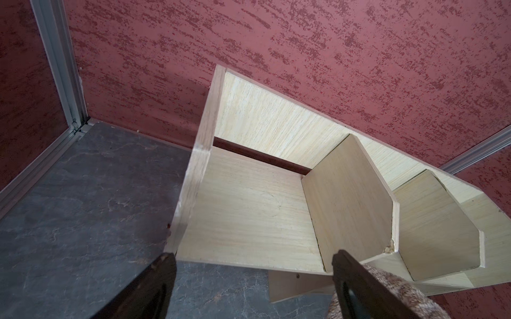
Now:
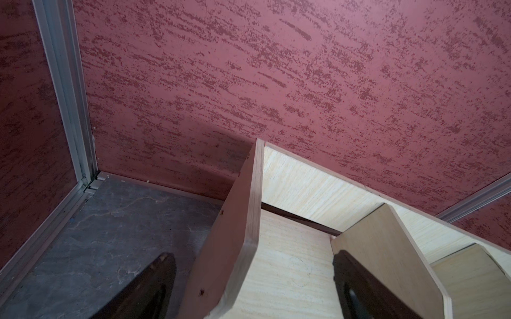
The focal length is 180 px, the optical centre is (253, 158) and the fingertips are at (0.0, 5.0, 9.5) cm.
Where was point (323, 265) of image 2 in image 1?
[293, 199]
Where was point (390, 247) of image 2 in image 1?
[352, 172]
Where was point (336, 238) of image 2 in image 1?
[306, 176]
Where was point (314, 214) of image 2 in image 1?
[284, 152]
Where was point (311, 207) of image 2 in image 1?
[280, 144]
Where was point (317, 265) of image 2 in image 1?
[287, 199]
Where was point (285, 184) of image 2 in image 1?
[253, 119]
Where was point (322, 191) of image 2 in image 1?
[291, 124]
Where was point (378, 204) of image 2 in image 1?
[344, 136]
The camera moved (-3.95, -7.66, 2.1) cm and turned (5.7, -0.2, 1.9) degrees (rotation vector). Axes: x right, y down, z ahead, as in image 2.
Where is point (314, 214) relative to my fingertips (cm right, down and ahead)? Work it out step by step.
In image 1: (284, 152)
Lens distortion: small, but non-square pixels can throw off triangulation
Estimated depth ≈ 27.3 cm
Right of the camera ≈ 9.3 cm
Down from the camera ≈ 8.0 cm
Offset = (right, down, depth) - fingertips = (9.3, 8.0, 27.3) - (0.0, 5.0, 9.5) = (9.3, 3.0, 17.8) cm
Between the fingers? no
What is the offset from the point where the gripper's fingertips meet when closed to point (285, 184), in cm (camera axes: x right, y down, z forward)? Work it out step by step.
In image 1: (253, 119)
Lens distortion: small, but non-square pixels can throw off triangulation
Estimated depth ≈ 24.2 cm
Right of the camera ≈ 4.4 cm
Down from the camera ≈ 3.3 cm
Offset = (right, down, depth) - fingertips = (4.4, 3.3, 24.2) - (0.0, 5.0, 9.5) = (4.4, -1.7, 14.7) cm
Between the fingers? no
